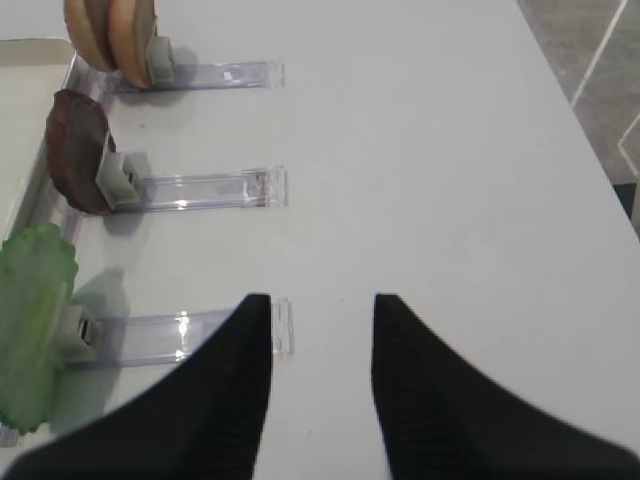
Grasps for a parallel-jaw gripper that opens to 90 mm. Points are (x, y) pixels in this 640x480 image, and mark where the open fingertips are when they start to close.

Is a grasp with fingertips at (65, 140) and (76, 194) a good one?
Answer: No

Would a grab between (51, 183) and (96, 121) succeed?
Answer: No

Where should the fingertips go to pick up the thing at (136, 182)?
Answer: [[37, 140], [117, 148]]

